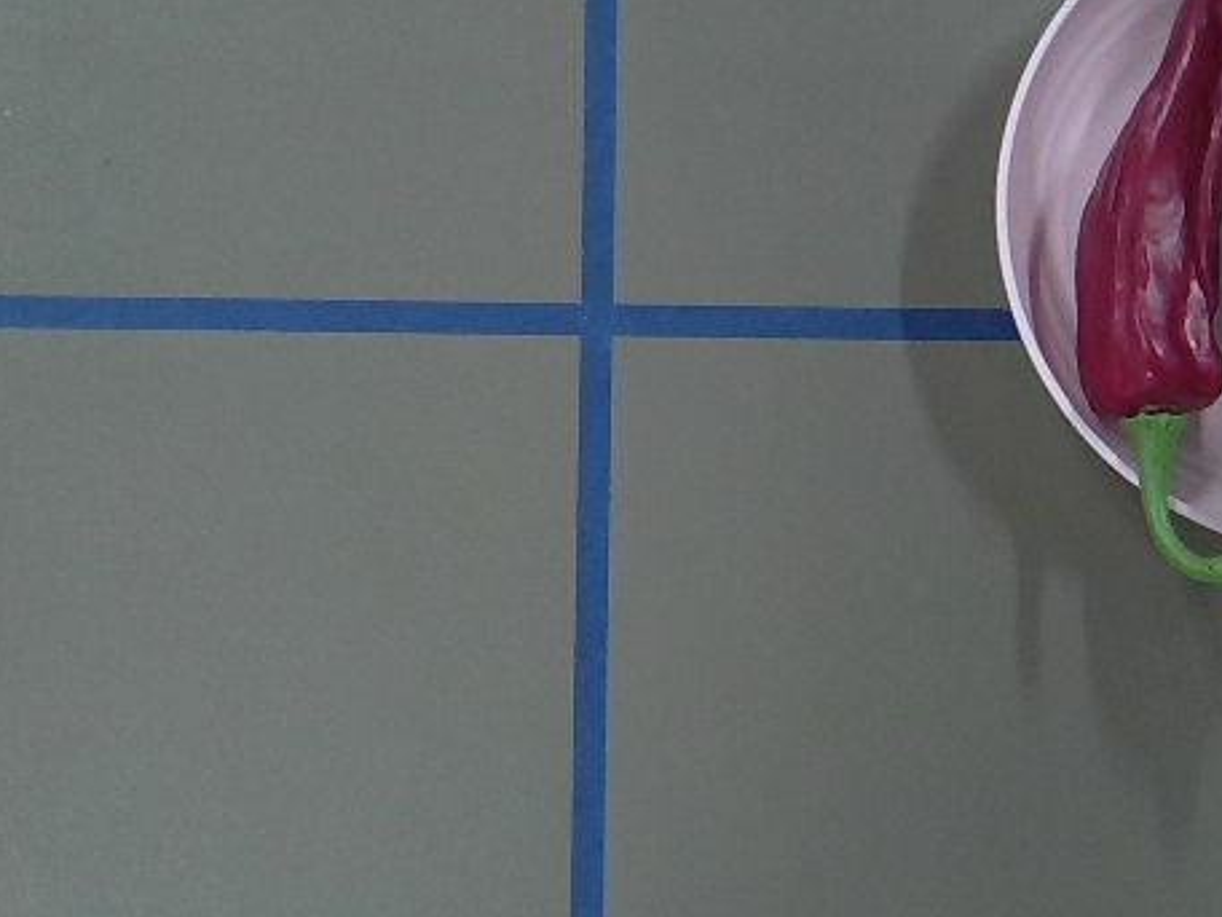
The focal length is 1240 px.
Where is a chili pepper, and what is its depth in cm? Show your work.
Position in the image: (1164, 207)
Edge pixels: (1146, 510), (1174, 20)
Span in pixels = √((1174 - 1146)² + (510 - 20)²) = 491 px
Physical span ≈ 14.5 cm
Distance from the camera = focal length · physical span / span in pixels = 1240 · 14.5 / 491 = 36.6 cm
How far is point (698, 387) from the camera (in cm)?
38.5
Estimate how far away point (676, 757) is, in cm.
38.1
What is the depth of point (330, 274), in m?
0.385
